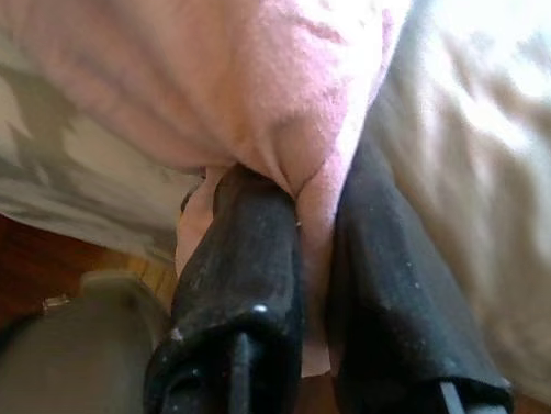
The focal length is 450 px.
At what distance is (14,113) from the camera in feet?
0.522

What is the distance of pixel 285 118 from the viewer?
0.063 metres

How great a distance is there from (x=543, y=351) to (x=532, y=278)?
0.049 meters

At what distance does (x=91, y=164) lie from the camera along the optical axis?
0.176 m

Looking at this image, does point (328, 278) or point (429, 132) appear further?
point (429, 132)

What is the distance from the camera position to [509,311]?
7.84 inches

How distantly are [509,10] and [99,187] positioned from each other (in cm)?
19.2

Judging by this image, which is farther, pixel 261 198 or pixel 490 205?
pixel 490 205

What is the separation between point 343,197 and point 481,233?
0.459 ft

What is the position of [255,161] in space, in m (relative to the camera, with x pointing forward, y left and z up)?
(0.069, 0.003, 0.007)

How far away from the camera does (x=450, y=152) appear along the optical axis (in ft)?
0.567

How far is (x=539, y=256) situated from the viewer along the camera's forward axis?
18.1 cm

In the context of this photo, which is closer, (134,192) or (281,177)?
(281,177)

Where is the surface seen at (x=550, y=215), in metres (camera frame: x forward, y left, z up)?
(0.175, -0.112, -0.004)

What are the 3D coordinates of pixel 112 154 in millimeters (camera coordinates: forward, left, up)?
(168, 61, 20)

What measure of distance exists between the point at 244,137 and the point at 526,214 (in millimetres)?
152

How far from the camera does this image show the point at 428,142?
0.566 feet

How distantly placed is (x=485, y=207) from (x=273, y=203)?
14.3 centimetres

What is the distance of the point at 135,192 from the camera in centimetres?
18.9

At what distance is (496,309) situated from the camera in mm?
200
